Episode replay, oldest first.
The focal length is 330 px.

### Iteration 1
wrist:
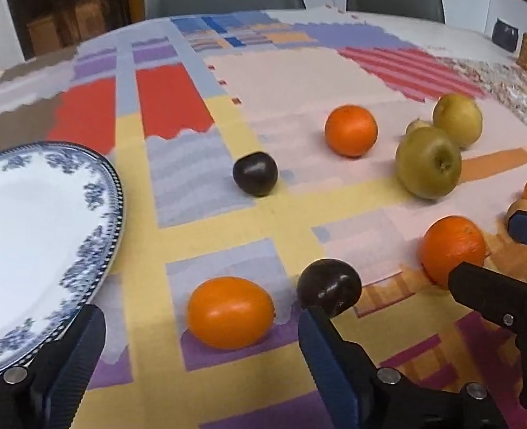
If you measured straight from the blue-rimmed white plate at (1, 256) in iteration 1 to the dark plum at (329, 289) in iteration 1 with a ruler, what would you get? Just about 19.4 cm.
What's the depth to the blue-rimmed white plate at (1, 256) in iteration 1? 15.9 cm or so.

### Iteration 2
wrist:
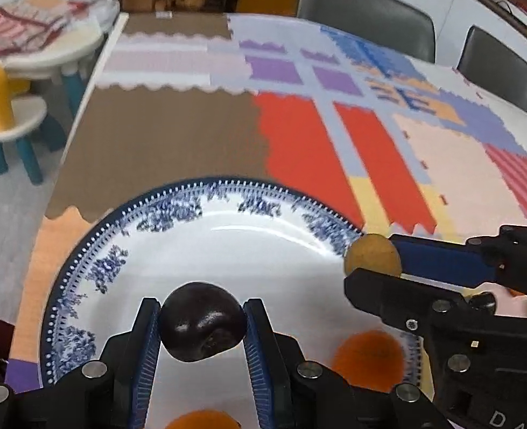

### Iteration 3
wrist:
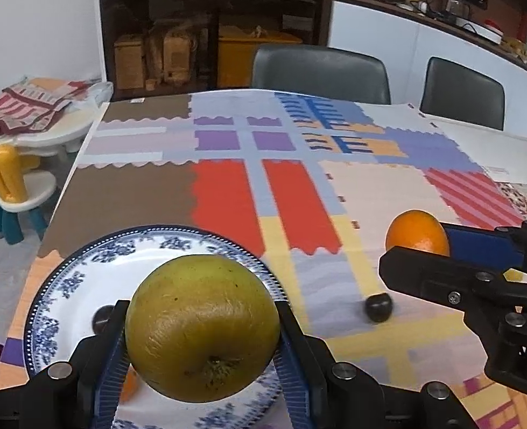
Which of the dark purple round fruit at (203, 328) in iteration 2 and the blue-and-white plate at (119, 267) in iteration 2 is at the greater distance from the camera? the blue-and-white plate
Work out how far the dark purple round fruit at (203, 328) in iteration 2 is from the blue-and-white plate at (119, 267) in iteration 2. My estimate is 9.6 cm.

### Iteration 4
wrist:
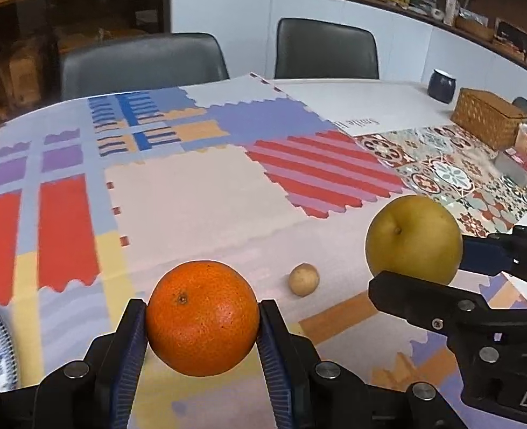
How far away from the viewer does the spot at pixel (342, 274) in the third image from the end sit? 21.1 cm from the camera.
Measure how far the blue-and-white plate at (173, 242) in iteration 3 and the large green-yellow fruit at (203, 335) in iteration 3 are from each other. They're about 23.9 cm apart.

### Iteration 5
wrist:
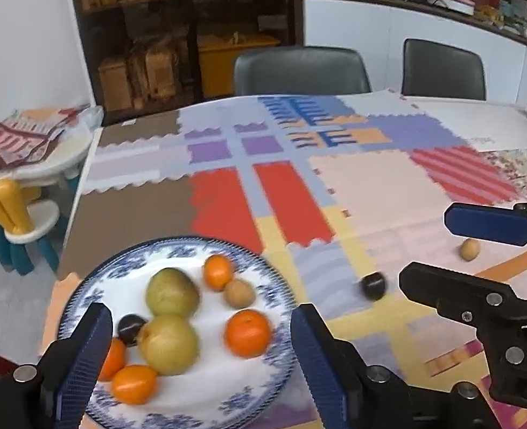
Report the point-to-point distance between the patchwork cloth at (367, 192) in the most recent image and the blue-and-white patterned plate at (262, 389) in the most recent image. Best guess: 30.7 cm.

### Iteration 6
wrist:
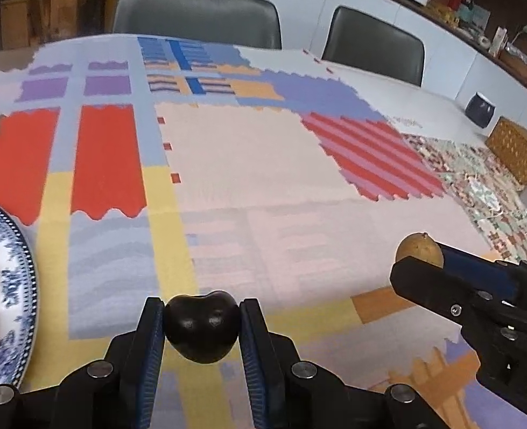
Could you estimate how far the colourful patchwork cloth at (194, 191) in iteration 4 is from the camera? Around 36.6 cm.
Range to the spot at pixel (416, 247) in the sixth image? That's 15.2 cm.
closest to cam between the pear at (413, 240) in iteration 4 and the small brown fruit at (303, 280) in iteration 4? The nearer one is the pear.
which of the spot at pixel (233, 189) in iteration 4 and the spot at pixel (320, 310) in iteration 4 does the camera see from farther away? That's the spot at pixel (233, 189) in iteration 4.
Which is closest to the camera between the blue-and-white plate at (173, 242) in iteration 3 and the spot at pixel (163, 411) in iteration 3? The spot at pixel (163, 411) in iteration 3.
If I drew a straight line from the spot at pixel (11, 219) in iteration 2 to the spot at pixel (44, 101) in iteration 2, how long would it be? Roughly 44.6 cm.
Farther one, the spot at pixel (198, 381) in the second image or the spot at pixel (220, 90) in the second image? The spot at pixel (220, 90) in the second image, it's more distant.
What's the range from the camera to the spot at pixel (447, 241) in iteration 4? 13.8 cm.
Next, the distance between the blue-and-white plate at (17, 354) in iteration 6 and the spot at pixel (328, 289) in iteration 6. It's about 21.4 cm.
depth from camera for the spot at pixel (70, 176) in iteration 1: I'd estimate 20.8 cm.
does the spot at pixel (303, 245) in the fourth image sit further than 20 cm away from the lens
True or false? true
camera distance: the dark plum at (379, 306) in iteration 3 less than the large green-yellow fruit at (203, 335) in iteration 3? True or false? false
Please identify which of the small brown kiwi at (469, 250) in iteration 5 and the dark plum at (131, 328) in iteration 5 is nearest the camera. the dark plum
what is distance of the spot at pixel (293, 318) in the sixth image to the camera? Depth: 21.8 cm.
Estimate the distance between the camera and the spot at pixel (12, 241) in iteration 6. Around 17.3 cm.
